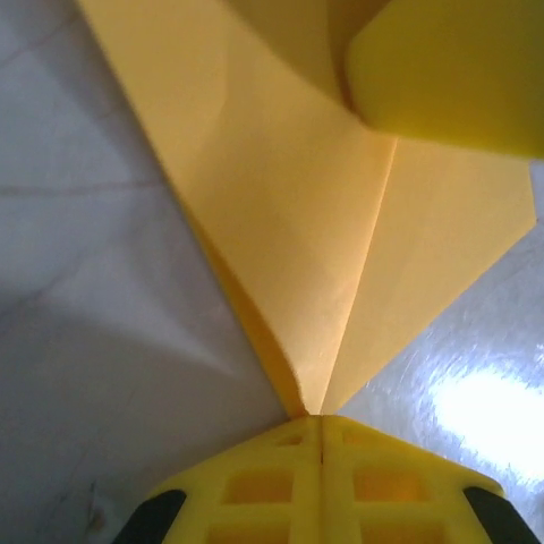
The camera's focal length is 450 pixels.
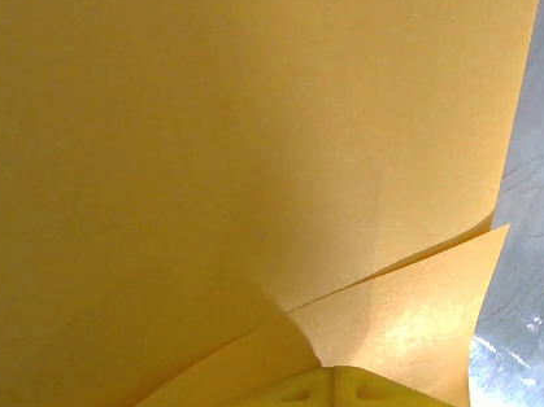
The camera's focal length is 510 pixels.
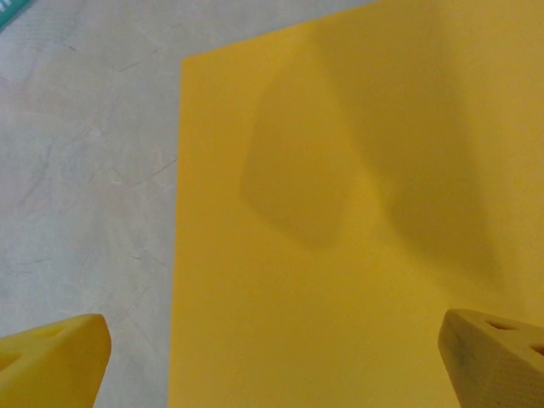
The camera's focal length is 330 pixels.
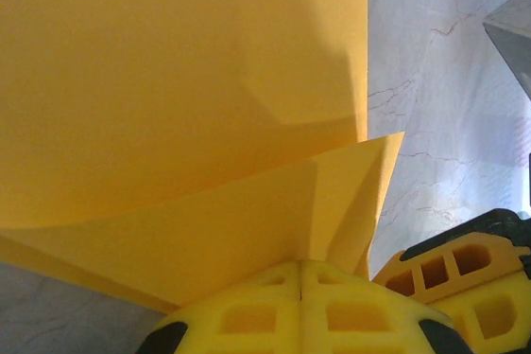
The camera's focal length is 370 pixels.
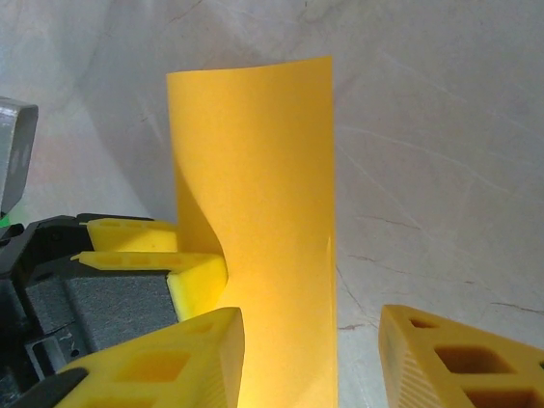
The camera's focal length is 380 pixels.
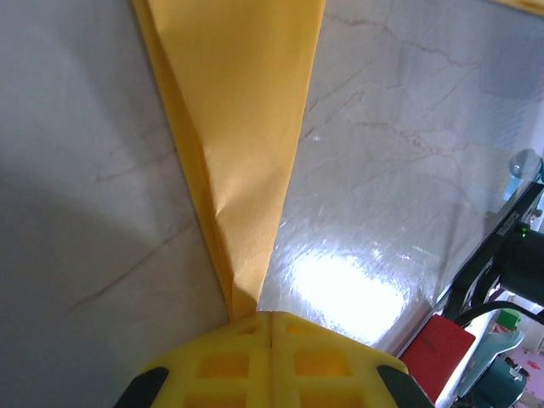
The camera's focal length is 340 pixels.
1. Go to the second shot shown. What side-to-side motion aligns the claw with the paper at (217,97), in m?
Left by 0.013m
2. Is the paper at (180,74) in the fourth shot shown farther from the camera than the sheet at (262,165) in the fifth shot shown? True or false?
False
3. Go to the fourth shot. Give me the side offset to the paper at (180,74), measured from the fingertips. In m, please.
Left by 0.022m
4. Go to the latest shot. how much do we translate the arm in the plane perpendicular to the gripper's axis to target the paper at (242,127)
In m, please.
Left by 0.005m, then up by 0.058m
